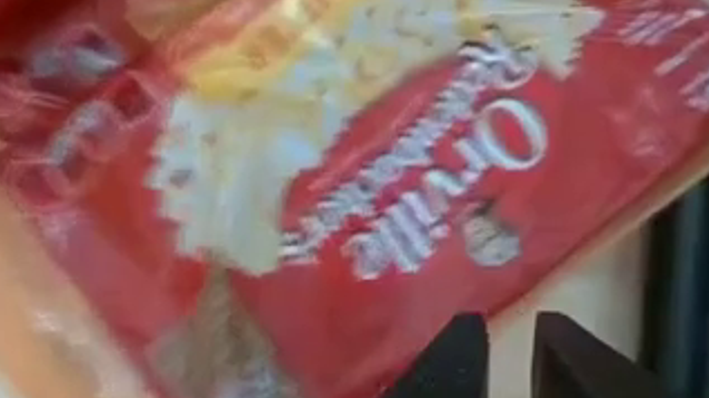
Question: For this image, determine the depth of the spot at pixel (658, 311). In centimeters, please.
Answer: 21.0 centimeters

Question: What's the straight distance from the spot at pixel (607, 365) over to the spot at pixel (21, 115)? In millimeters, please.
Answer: 155 millimeters

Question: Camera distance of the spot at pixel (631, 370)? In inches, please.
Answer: 3.2 inches

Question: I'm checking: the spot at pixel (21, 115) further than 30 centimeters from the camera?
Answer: Nope

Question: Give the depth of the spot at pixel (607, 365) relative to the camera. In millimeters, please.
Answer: 82 millimeters

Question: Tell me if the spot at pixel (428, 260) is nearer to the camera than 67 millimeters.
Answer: Nope

